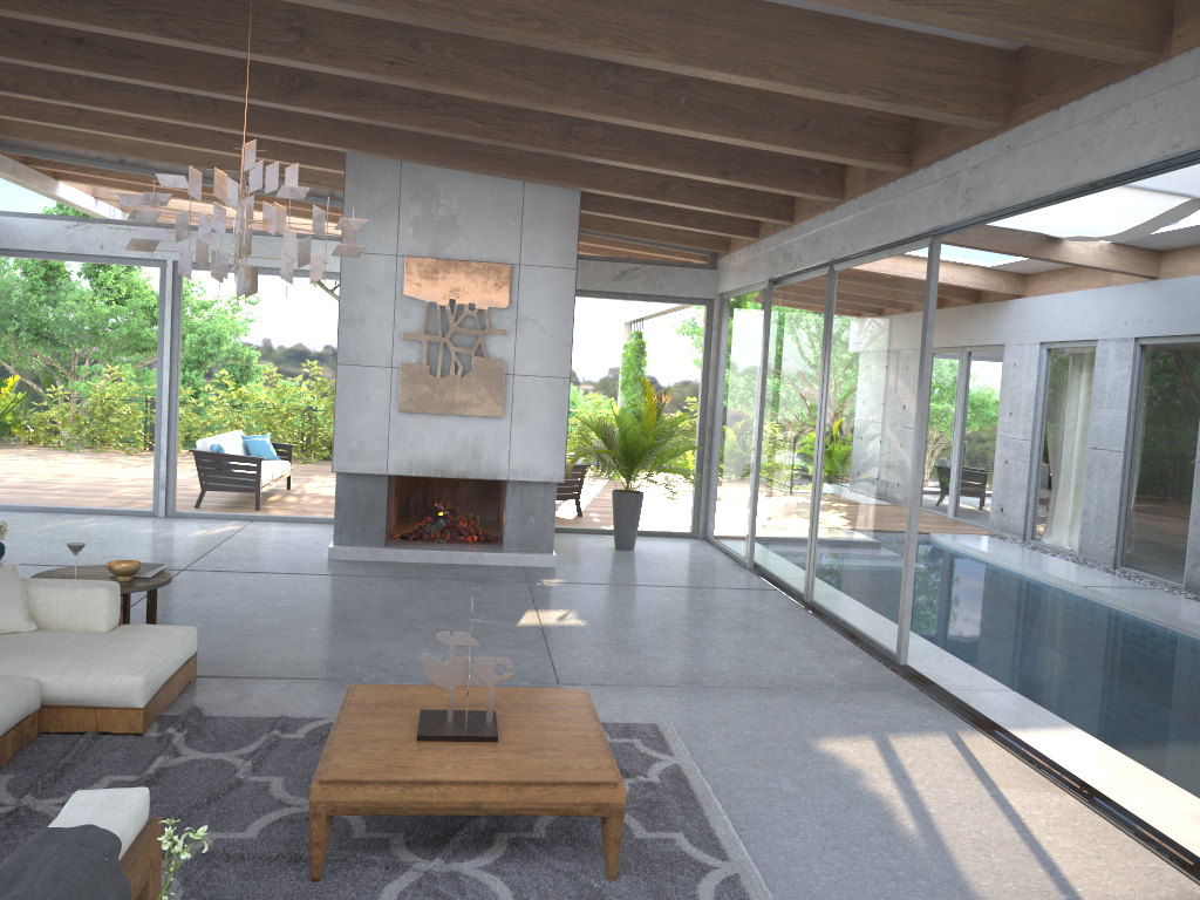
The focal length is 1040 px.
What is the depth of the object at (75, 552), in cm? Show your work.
Edges: (80, 542), (72, 578)
Physical size ≈ 20.2 cm
Size in the image = √((80 − 72)² + (578 − 542)²) = 37 px
Distance from the camera = focal length × physical size / size in the image = 1040 × 20.2 / 37 = 567.8 cm
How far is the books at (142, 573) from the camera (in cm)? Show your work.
Edges: (115, 578), (166, 564)
Physical size ≈ 30.8 cm
Size in the image = √((166 − 115)² + (578 − 564)²) = 53 px
Distance from the camera = focal length × physical size / size in the image = 1040 × 30.8 / 53 = 604.4 cm
